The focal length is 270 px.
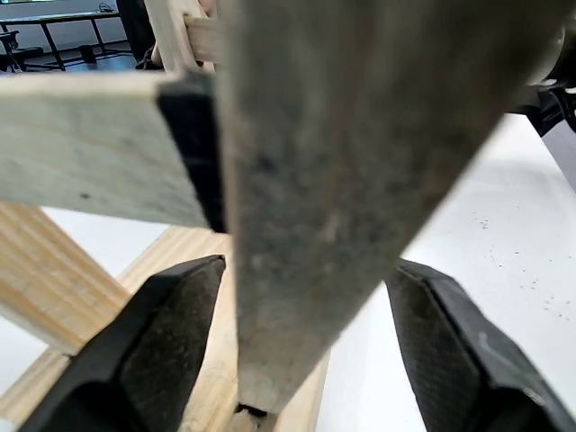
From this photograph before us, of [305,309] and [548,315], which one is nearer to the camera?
[305,309]

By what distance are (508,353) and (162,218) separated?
2.91 inches

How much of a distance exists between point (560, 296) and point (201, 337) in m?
0.27

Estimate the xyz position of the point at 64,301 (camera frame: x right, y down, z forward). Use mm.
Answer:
(-96, 27, 112)

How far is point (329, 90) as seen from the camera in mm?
33

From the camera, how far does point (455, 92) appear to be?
0.03m

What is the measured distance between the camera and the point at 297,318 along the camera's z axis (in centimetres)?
6.4

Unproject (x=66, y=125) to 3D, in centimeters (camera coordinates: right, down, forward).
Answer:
(-3.6, -1.8, 4.3)

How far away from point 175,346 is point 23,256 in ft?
0.26

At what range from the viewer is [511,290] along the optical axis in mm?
214

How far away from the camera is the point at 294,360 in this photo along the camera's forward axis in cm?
7.9

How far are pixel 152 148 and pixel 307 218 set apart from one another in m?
0.03

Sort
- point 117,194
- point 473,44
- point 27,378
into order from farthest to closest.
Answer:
1. point 27,378
2. point 117,194
3. point 473,44

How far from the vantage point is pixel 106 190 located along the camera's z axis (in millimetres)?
51

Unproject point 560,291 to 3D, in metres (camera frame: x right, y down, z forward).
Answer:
(0.209, 0.043, 0.213)

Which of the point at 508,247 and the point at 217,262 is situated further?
the point at 508,247

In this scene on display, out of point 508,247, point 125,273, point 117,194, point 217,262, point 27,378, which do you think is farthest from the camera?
point 508,247

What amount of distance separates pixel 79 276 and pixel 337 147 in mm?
131

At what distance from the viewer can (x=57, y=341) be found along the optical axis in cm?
11.4

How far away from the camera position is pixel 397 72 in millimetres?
31

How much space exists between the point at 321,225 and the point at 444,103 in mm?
23

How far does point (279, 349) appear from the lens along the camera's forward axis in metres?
0.08

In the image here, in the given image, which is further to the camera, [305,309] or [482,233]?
[482,233]
